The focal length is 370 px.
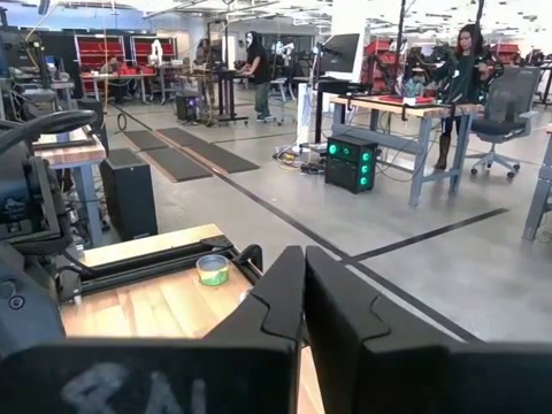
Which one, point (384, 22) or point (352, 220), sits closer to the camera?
point (352, 220)

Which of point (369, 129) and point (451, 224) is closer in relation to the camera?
point (451, 224)

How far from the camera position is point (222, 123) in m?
6.148

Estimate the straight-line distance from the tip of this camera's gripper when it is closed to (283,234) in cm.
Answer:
278.2

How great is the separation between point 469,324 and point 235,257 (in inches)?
63.38

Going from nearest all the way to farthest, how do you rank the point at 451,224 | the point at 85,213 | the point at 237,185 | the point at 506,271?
the point at 85,213 < the point at 506,271 < the point at 451,224 < the point at 237,185

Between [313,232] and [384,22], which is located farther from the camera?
[384,22]

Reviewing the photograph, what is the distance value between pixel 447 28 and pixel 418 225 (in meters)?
2.468

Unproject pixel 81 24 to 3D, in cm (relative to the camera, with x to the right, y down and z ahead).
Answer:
(-256.1, -239.5, 478.0)

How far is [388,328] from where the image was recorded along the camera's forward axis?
0.063 meters

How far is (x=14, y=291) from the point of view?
0.564 feet

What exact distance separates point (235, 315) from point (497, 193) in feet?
13.974

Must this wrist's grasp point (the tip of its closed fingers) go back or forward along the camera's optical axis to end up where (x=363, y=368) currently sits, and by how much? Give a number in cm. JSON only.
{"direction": "back", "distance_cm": 4.7}

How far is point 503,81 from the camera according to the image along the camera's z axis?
148.89 inches

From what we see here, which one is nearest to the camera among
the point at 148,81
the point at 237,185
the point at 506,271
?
the point at 506,271

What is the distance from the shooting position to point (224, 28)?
5.283m

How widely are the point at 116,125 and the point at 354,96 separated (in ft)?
11.959

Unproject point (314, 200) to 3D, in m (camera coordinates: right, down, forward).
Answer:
(0.364, -0.060, 3.564)

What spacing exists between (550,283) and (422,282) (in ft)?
2.500

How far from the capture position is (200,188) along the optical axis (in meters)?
3.831

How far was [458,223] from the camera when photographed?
3050 mm

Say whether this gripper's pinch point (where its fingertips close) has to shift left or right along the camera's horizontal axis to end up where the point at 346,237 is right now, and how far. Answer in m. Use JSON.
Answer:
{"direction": "right", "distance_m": 0.525}

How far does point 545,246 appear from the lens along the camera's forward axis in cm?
269.3

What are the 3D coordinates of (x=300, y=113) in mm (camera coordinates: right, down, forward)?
(318, -1214, 4846)

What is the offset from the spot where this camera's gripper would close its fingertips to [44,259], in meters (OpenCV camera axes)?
(-0.161, 0.016, 0.132)

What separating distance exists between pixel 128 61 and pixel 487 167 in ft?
16.507

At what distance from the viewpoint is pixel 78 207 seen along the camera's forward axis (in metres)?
2.103
